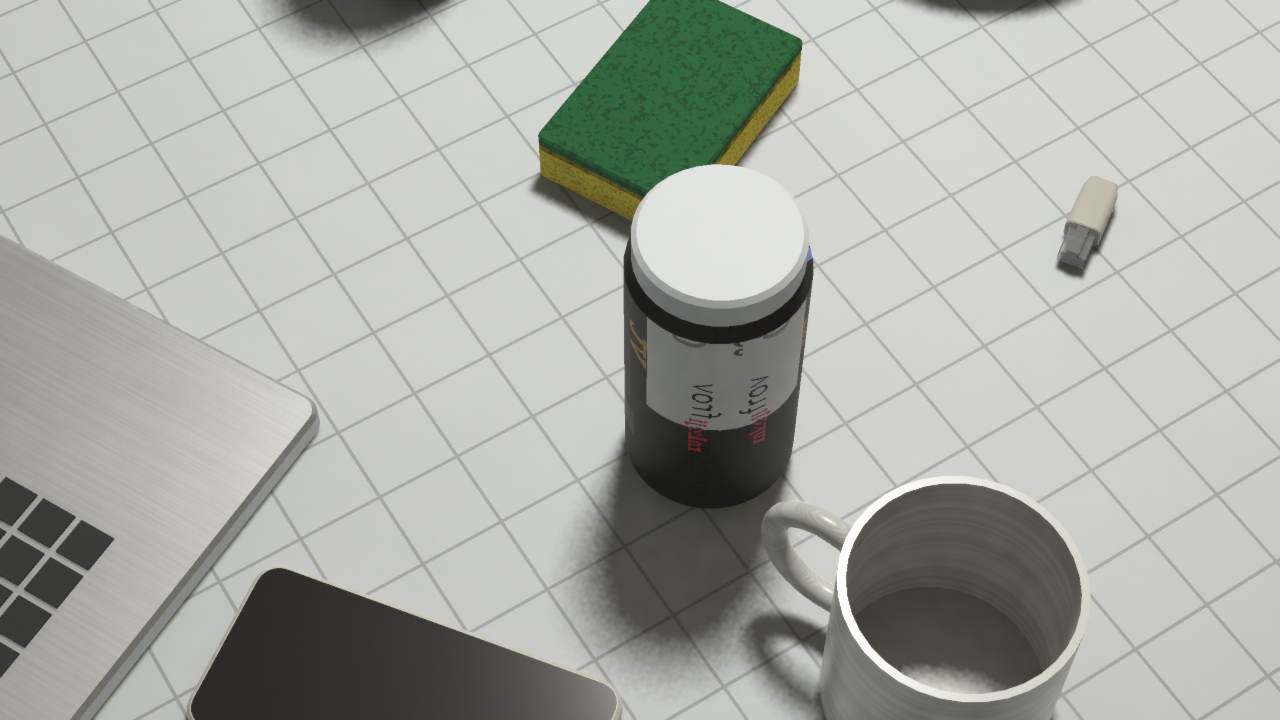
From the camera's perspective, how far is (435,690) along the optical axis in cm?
80.6

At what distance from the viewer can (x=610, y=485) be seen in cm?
86.4

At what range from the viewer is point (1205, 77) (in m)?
0.980

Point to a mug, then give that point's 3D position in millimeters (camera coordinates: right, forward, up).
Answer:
(941,602), at (117, 831, -94)

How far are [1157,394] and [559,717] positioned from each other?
28.5cm

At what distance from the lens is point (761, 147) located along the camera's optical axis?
3.142 feet

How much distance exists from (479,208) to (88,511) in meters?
0.215

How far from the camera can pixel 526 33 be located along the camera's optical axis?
0.994 m

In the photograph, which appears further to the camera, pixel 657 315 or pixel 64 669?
pixel 64 669

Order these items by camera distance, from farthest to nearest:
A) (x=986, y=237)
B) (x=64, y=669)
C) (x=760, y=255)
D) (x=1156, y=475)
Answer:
(x=986, y=237) → (x=1156, y=475) → (x=64, y=669) → (x=760, y=255)

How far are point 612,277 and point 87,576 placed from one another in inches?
9.87

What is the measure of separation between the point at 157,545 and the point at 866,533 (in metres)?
0.277

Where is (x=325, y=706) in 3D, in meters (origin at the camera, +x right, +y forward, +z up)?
(-0.117, 0.802, -0.129)

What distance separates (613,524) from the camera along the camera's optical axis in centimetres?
85.4

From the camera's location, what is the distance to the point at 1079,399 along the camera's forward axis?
88.6 centimetres

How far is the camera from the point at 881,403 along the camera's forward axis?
0.885 m

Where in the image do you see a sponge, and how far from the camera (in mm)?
(669, 101), 936 mm

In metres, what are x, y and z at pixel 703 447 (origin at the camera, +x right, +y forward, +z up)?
(0.024, 0.811, -0.033)

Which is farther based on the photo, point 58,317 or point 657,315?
point 58,317
